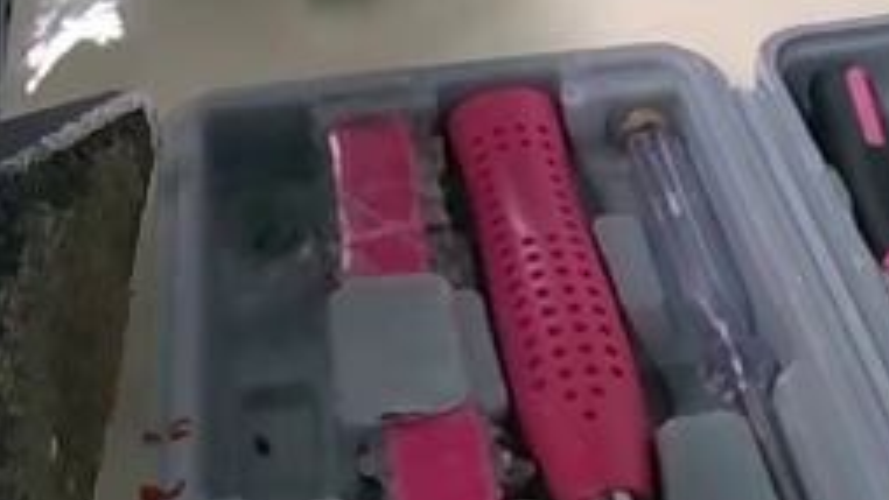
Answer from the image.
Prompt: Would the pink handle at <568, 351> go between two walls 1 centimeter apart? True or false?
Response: False

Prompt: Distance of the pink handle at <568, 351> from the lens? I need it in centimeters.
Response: About 23.6 centimeters

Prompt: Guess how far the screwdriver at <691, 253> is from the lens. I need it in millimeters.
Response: About 261 millimeters

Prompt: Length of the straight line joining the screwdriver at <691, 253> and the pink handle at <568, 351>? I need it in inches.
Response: About 1.5 inches

